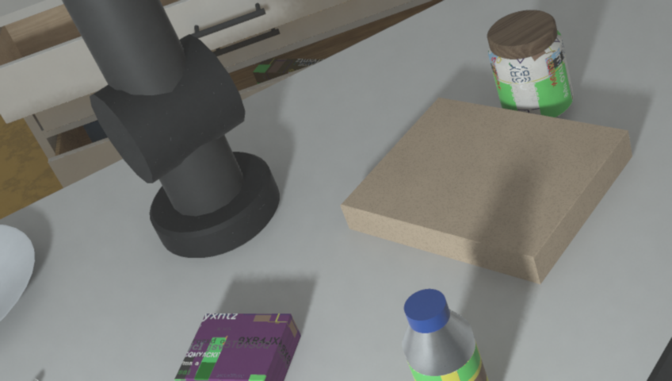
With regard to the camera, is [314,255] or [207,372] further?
[314,255]

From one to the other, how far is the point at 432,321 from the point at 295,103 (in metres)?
0.528

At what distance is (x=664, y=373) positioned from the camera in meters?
0.667

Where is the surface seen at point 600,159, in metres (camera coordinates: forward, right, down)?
(0.907, 0.230, -0.027)

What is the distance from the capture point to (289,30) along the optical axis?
6.265ft

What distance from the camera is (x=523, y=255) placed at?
0.846 m

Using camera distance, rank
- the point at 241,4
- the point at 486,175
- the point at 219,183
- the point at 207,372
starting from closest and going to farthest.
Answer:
the point at 207,372
the point at 486,175
the point at 219,183
the point at 241,4

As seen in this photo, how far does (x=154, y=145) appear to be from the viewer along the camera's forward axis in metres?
0.935

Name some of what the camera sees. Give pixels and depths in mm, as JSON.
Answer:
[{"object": "box", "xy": [490, 186], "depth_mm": 925}]

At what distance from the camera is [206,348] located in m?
0.877

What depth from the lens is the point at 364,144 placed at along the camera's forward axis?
1087mm

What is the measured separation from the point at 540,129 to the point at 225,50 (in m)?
1.009

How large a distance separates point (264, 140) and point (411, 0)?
845mm

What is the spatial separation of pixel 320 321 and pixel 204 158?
198 mm

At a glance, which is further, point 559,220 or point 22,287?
point 22,287

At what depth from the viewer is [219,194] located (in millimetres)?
1010

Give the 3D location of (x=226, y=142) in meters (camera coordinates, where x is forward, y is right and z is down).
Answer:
(1.012, -0.107, -0.047)

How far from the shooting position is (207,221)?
100.8cm
